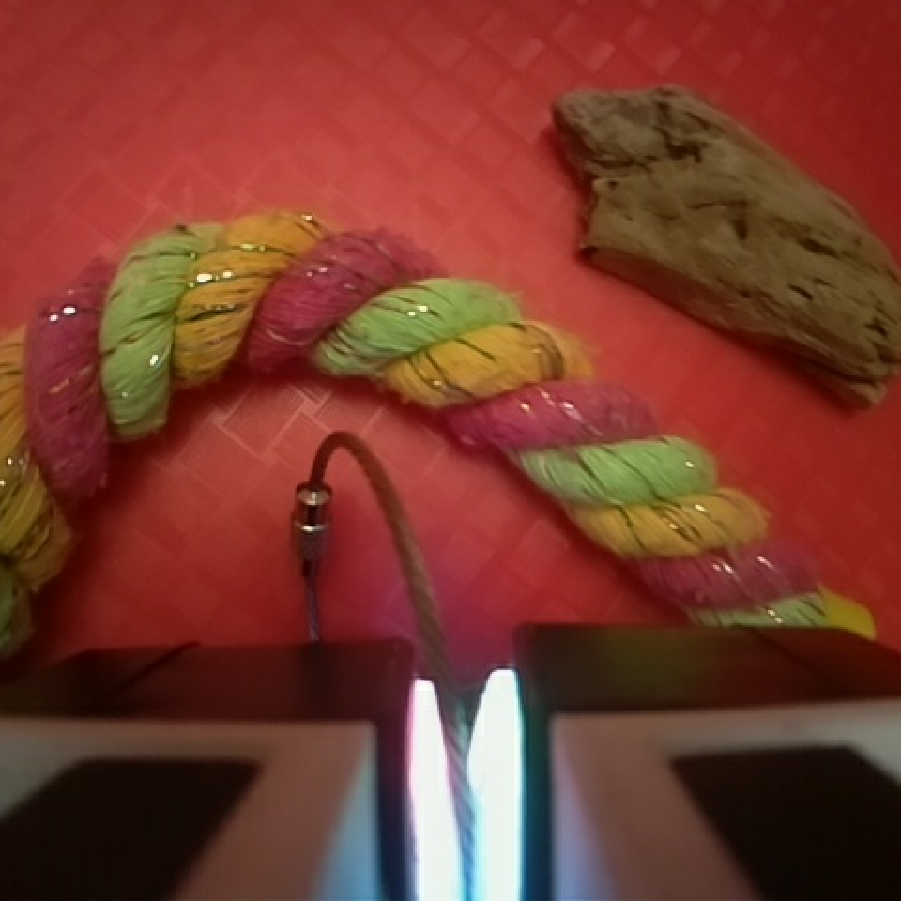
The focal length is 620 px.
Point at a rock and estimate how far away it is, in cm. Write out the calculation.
Pixel: (704, 216)
Opposite edges: (686, 310), (783, 160)
Size in pixels = √((783 - 686)² + (310 - 160)²) = 179 px
True size ≈ 2.3 cm
Distance = focal length · true size / size in pixels = 620 · 2.3 / 179 = 8.0 cm
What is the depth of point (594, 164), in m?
0.085
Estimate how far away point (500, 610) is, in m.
0.085
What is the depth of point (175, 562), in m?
0.078
